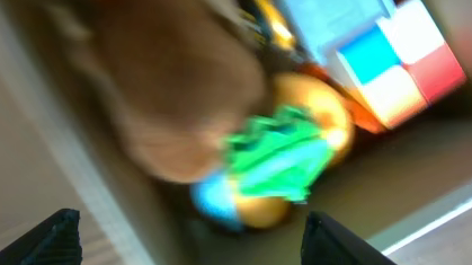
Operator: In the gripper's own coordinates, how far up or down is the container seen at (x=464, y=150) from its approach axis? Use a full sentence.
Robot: In gripper coordinates, the vertical correction needed to align with the container seen at (x=464, y=150) is 1.0 in down.
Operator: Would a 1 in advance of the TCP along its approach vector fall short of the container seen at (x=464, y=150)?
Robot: Yes
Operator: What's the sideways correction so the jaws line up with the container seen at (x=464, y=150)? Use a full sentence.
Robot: For the fingers to line up with the container seen at (x=464, y=150), the hand should shift 5.3 in right.
